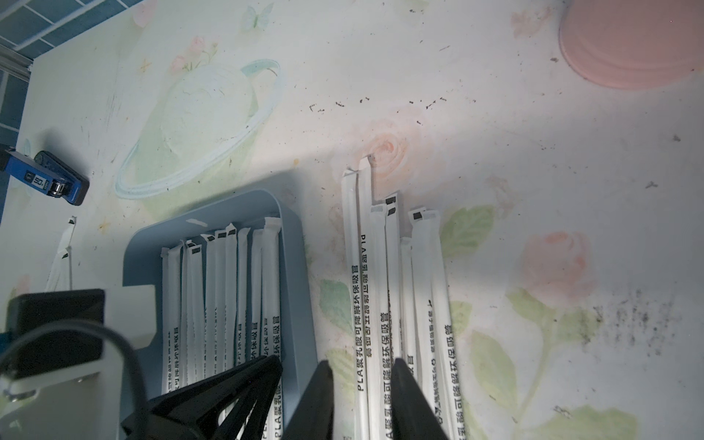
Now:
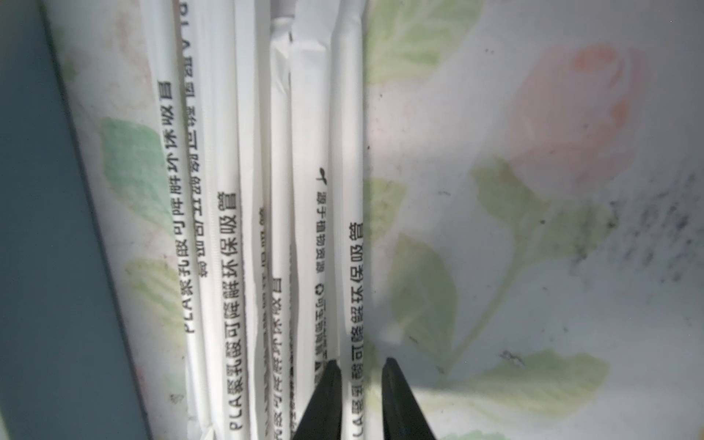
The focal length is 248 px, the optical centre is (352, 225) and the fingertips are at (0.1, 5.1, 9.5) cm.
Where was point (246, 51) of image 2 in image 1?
[391, 251]
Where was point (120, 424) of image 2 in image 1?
out of view
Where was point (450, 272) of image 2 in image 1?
[507, 352]
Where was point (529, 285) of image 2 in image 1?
[559, 359]
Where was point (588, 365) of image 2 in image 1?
[620, 418]
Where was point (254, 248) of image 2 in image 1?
[398, 340]
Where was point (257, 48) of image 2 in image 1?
[396, 251]
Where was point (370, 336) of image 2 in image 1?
[465, 394]
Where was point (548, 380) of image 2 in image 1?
[594, 429]
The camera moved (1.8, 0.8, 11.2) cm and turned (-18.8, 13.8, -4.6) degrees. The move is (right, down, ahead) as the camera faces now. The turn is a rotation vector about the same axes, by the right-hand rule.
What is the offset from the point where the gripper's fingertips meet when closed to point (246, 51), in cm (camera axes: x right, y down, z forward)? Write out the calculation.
In image 1: (391, 251)
Lens distortion: small, but non-square pixels can throw off triangulation
Depth ≈ 8.2 cm
Right of the camera ≈ -3.5 cm
Down from the camera ≈ -5.4 cm
From the fingertips = (right, down, depth) − fingertips = (-3.5, -5.4, 8.2) − (0.1, 5.1, 9.5) = (-3.6, -10.5, -1.3) cm
Between the fingers? no
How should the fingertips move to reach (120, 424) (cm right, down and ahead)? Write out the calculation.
In image 1: out of view, so can't triangulate
Depth ≈ 10.9 cm
Right of the camera ≈ -10.3 cm
Down from the camera ≈ 8.2 cm
From the fingertips = (right, down, depth) − fingertips = (-10.3, 8.2, 10.9) − (0.1, 5.1, 9.5) = (-10.4, 3.1, 1.4) cm
Between the fingers? no
